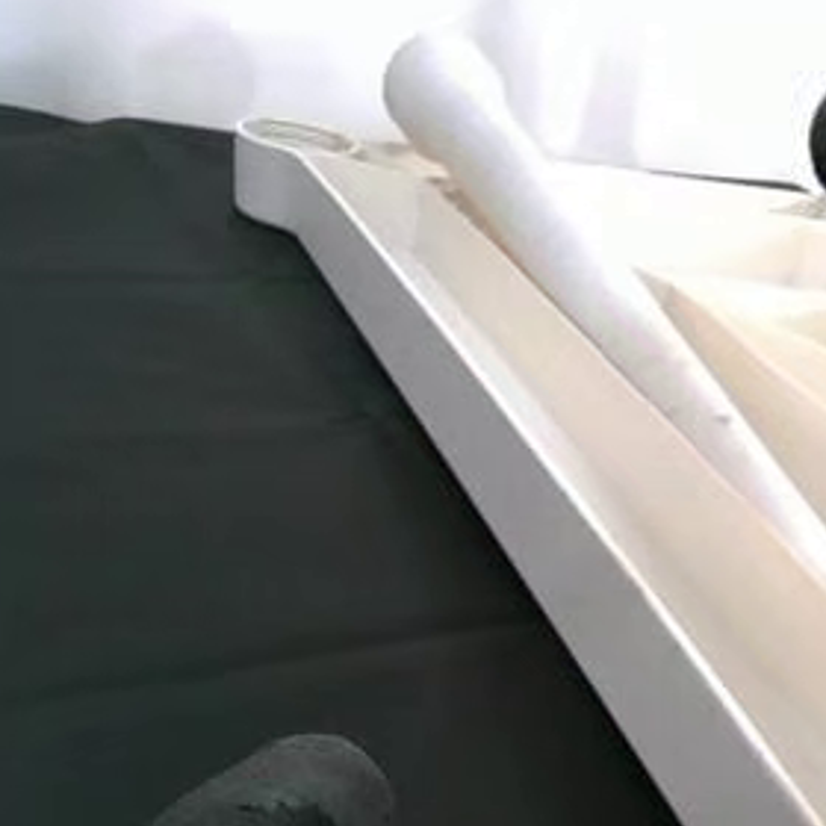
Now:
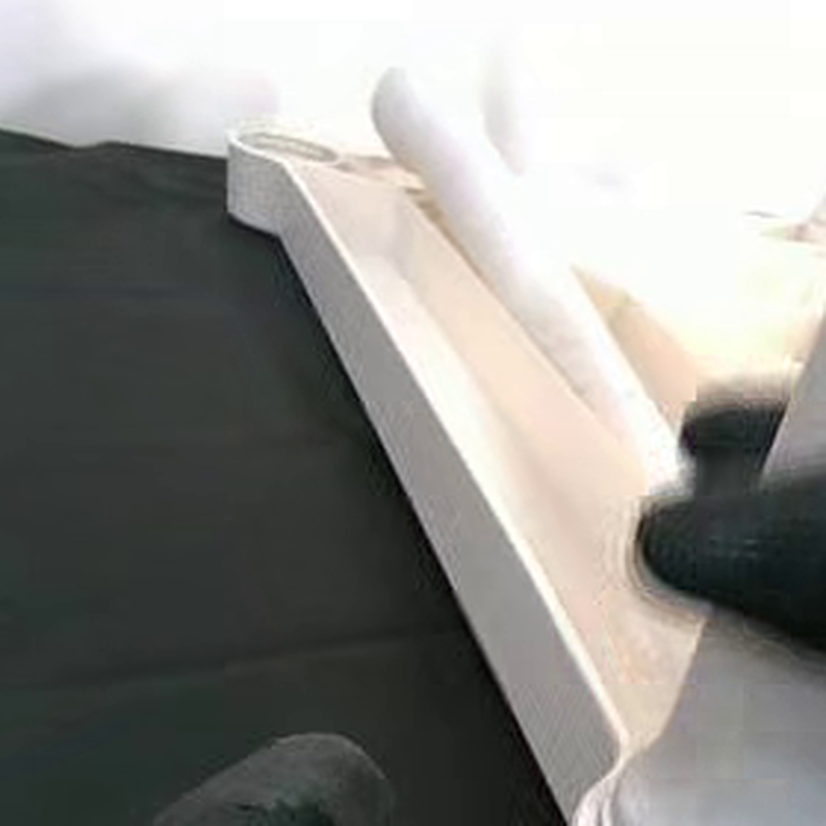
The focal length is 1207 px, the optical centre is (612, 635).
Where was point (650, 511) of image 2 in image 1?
moved
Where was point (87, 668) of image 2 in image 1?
[106, 681]
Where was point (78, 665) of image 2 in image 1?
[97, 678]
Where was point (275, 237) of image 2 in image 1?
[291, 233]
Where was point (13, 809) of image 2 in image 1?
out of view
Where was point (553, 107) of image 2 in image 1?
[575, 82]
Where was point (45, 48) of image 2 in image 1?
[57, 23]
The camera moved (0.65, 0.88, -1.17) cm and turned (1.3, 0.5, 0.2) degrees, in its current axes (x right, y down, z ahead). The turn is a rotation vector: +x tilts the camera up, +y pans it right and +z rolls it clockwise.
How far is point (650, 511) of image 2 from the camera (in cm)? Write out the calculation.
Match in image 1: it moved, so can't triangulate
Depth: about 16.0 cm
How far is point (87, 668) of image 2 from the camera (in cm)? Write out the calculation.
Match in image 1: (106, 681)
Lens distortion: small
Without the rotation = (106, 681) rotated by (-1.3, -0.5, -0.2) degrees = (93, 710)
Disparity in y = 710 - 668 = 42 px
Pixels from centre = 710 - 635 = 75 px
Depth = (focal length * move down - pixels from centre * move ahead) / disparity = (1207 * 0.88 - 75 * (-1.17)) / 42 = (1062.16 - (-87.75)) / 42 = 1149.91 / 42 = 27.4 cm
